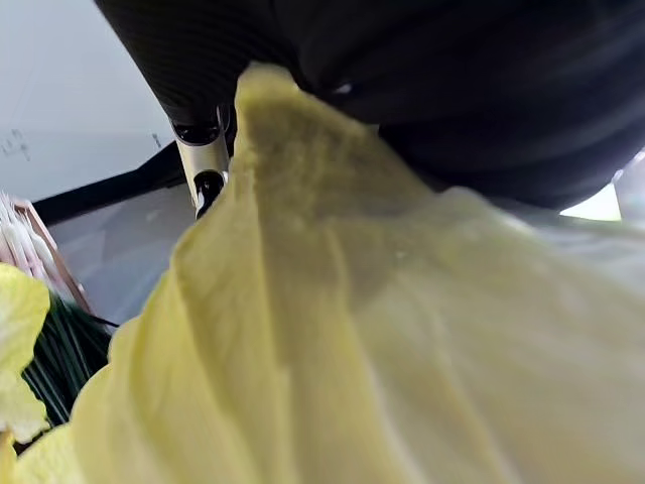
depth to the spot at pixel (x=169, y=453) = 4.3 inches.
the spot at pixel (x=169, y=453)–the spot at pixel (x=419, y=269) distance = 4.5 inches.
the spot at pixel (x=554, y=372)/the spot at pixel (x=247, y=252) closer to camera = The spot at pixel (x=554, y=372).
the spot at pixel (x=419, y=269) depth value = 4.9 inches.
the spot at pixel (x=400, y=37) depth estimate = 3.8 inches.
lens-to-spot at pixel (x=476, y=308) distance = 4.5 inches.
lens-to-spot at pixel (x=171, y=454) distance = 4.3 inches.
